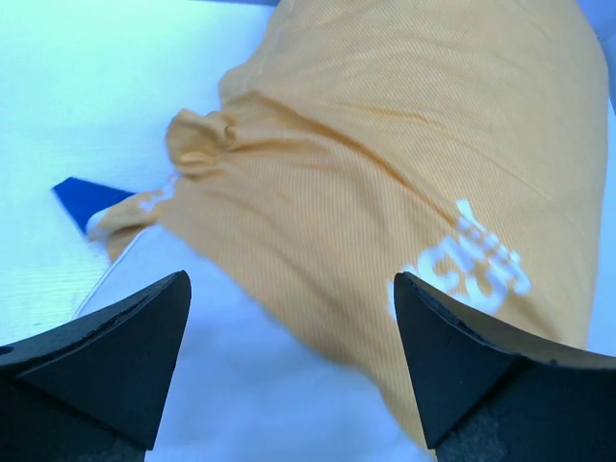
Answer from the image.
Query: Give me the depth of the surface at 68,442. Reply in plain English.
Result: Looking through the camera, the surface at 68,442 is about 7.6 cm away.
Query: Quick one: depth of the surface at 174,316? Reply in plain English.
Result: From where the picture was taken, the surface at 174,316 is about 13.3 cm away.
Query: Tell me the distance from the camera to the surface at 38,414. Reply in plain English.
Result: The camera is separated from the surface at 38,414 by 6.7 cm.
